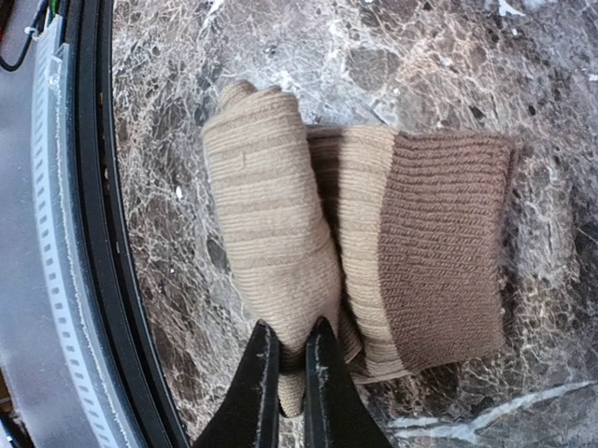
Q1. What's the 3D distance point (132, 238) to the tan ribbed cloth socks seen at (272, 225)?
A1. around 103mm

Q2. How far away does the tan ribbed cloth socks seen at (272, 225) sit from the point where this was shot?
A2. around 72mm

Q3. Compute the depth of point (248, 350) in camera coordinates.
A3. around 65mm

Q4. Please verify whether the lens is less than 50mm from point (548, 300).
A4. nope

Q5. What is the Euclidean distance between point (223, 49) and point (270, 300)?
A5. around 100mm

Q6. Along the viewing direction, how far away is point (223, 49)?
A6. around 115mm

